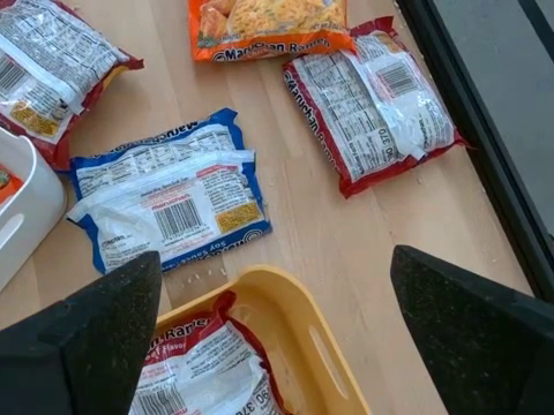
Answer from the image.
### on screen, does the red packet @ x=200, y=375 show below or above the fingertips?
The red packet @ x=200, y=375 appears below the fingertips in the image.

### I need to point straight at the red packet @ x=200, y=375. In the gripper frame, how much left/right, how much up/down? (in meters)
Shift 0.035 meters to the left and 0.125 meters down.

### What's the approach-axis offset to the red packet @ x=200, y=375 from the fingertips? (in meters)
Around 0.086 meters to go.

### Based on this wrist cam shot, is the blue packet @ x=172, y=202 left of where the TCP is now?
Yes.

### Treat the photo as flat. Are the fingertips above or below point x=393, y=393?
In the photo, the fingertips are above point x=393, y=393.

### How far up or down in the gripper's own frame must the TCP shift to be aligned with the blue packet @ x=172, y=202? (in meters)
Move the gripper 0.038 meters down.

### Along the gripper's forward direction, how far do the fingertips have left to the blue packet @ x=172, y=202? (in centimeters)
About 16.2 centimeters.

